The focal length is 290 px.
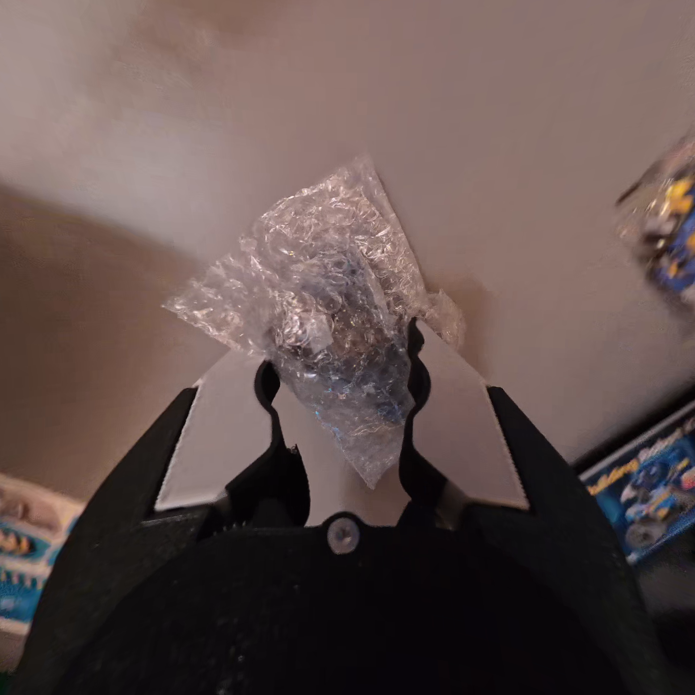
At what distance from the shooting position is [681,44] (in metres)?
0.171

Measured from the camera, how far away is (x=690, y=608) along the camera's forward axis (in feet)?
1.029

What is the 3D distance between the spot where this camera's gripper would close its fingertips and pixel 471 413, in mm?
86

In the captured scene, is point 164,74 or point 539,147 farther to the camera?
point 539,147

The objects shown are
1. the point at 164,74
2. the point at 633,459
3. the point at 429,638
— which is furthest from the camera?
the point at 633,459

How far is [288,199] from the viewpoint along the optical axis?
6.47 inches

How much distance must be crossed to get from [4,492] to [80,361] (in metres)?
0.108

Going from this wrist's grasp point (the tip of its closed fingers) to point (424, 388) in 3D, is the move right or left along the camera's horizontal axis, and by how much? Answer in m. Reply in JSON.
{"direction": "right", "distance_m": 0.025}

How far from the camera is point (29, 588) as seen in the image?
0.215 metres

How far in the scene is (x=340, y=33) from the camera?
147 mm

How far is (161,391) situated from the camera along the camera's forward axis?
0.187 metres

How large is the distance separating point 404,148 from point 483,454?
0.556 feet

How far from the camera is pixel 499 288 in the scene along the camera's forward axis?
0.658 feet

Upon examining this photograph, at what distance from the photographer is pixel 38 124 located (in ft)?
0.459

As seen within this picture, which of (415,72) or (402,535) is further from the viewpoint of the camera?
(415,72)

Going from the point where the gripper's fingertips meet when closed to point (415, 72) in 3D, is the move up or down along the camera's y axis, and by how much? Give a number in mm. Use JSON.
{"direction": "up", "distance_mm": 133}

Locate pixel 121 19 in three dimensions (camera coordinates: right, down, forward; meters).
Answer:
(-0.103, -0.150, 0.133)

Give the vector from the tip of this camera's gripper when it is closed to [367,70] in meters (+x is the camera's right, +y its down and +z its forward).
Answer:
(0.011, -0.131, 0.000)

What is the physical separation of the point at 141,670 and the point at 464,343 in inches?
8.21

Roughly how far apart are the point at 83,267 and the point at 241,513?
17.4 centimetres

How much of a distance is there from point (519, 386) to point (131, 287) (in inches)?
10.71

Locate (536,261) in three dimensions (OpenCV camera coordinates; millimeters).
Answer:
(129, -58, 199)

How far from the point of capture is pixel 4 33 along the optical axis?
0.129 meters

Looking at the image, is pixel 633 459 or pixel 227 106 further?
pixel 633 459

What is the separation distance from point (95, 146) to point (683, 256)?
14.29 inches

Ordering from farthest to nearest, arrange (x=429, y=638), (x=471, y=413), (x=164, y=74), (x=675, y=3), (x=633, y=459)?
(x=633, y=459) > (x=675, y=3) > (x=164, y=74) > (x=471, y=413) > (x=429, y=638)

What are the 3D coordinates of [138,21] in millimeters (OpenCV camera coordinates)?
(-96, -150, 134)
